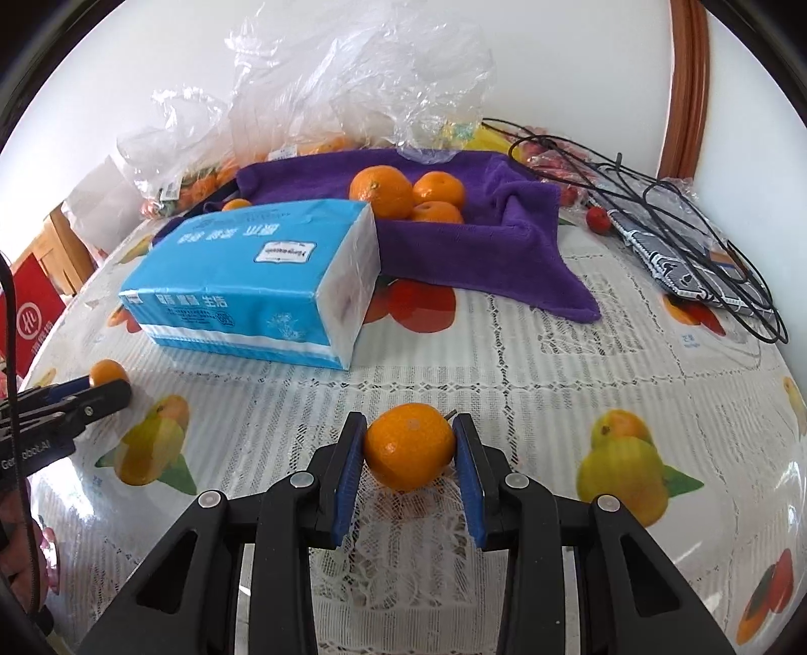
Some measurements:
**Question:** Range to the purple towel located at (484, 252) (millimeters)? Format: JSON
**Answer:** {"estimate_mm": 175}

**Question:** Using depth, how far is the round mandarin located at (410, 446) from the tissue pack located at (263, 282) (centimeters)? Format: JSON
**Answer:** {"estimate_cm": 8.6}

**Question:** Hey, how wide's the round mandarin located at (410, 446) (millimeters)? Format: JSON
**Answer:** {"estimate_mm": 31}

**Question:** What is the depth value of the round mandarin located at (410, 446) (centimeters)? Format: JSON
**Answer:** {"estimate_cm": 9.5}

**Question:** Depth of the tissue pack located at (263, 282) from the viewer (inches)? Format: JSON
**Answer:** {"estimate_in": 4.6}

